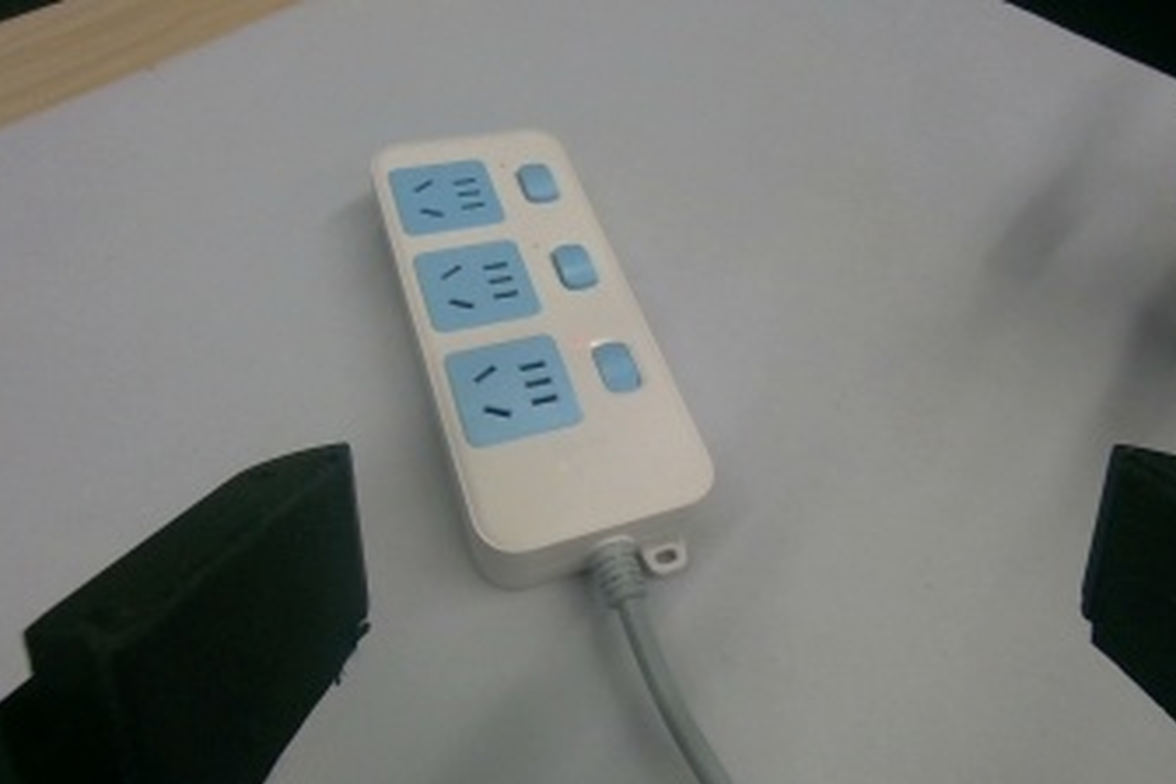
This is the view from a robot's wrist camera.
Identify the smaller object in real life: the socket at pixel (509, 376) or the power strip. The socket
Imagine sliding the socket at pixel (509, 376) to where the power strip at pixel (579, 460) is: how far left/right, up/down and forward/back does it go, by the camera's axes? 2.2 centimeters to the right, 2.5 centimeters down, 1.1 centimeters back
